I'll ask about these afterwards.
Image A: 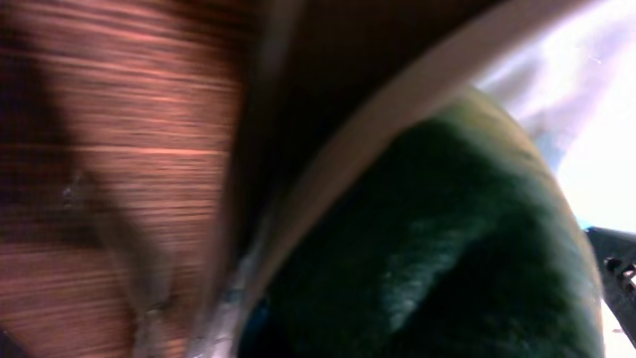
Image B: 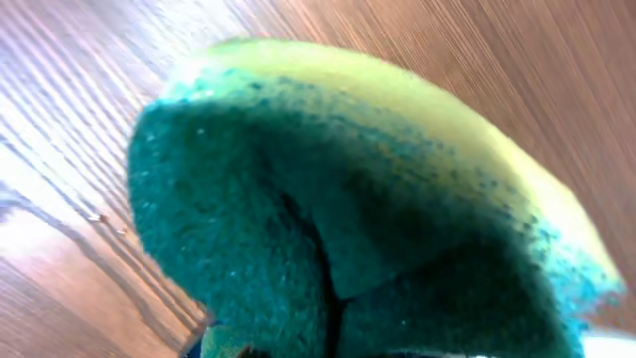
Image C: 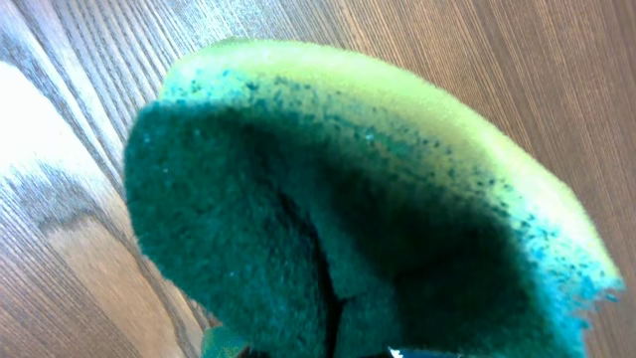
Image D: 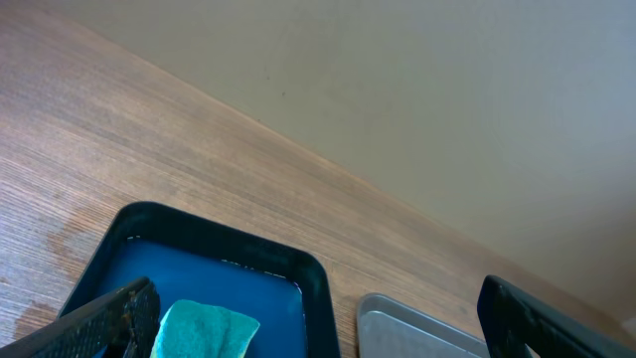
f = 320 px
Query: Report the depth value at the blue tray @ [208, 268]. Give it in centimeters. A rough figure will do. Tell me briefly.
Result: Somewhere near 29 cm.
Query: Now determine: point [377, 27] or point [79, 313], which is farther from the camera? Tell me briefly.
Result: Point [377, 27], I'd say.
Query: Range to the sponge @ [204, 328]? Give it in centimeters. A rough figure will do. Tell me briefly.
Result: Approximately 22 cm.
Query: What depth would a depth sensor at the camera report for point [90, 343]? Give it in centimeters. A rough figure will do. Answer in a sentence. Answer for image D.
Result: That's 7 cm.
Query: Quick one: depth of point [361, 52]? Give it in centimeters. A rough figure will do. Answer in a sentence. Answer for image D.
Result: It's roughly 54 cm from the lens.
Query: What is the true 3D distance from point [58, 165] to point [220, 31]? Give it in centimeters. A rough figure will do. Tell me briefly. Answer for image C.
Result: 15 cm
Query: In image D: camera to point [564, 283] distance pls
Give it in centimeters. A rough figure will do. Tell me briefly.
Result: Approximately 80 cm.
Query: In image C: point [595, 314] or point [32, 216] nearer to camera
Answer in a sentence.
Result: Point [32, 216] is nearer the lens.
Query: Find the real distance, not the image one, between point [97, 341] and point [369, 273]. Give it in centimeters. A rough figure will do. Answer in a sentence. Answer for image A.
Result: I get 8 cm.
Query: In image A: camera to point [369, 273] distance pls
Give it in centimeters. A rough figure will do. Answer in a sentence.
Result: The depth is 6 cm.
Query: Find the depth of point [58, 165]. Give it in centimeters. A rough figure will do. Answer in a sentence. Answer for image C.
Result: That's 23 cm.
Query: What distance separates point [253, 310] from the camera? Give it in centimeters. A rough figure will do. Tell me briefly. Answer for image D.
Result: About 28 cm from the camera.
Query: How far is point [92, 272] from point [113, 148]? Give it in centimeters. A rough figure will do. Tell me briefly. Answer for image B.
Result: Roughly 10 cm in a straight line.
